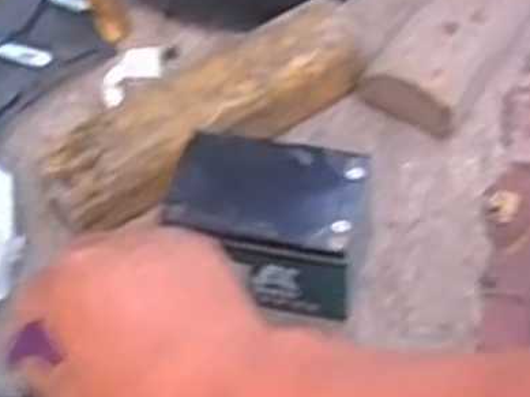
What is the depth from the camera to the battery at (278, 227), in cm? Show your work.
Edges: (160, 219), (370, 219)
Actual size across the view ~ 16.9 cm
Size in the image = 370 - 160 = 210 px
Focal length ~ 1030 px
Distance from the camera = focal length * actual size / size in the image = 1030 * 16.9 / 210 = 82.9 cm
